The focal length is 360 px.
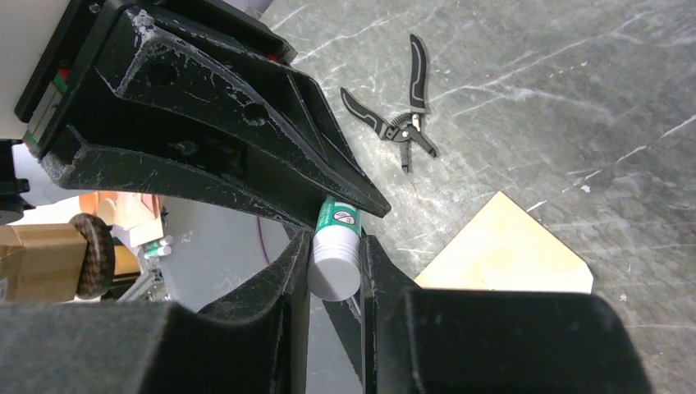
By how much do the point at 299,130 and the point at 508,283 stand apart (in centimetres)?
34.4

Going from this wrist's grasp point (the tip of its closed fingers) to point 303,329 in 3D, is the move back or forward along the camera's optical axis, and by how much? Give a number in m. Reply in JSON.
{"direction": "back", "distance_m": 0.036}

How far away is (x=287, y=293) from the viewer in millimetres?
86

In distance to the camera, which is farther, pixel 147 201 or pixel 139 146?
pixel 147 201

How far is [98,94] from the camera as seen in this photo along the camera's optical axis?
106 mm

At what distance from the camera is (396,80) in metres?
0.479

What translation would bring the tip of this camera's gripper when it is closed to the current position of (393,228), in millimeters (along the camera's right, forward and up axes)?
(59, 334, -26)

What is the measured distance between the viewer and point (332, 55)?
536 mm

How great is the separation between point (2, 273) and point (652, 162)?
5.316 ft

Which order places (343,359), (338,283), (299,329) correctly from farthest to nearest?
(343,359)
(338,283)
(299,329)

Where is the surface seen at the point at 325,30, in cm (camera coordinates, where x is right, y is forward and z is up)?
(-4.4, 54.3, 25.2)

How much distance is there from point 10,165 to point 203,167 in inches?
12.77

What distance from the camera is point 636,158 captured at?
1.123 ft

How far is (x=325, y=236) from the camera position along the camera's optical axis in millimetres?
135

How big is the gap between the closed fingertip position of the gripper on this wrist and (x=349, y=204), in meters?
0.019

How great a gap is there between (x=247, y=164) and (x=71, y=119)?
6.4 centimetres

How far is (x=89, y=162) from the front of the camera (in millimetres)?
109

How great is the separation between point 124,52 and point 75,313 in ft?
0.290

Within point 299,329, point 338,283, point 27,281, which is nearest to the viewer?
point 299,329

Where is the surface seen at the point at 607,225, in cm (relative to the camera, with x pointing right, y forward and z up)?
(25.5, 35.5, -3.0)

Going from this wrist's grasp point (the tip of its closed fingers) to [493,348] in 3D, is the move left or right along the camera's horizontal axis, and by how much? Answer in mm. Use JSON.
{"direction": "right", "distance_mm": 18}

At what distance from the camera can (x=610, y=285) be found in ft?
1.160

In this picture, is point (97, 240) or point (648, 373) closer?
point (648, 373)

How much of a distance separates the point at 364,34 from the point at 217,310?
505mm

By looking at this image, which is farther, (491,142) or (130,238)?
(130,238)

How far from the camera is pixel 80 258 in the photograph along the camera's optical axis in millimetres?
1298

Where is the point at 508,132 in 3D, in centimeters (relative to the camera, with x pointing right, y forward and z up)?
(17.6, 40.5, 7.2)
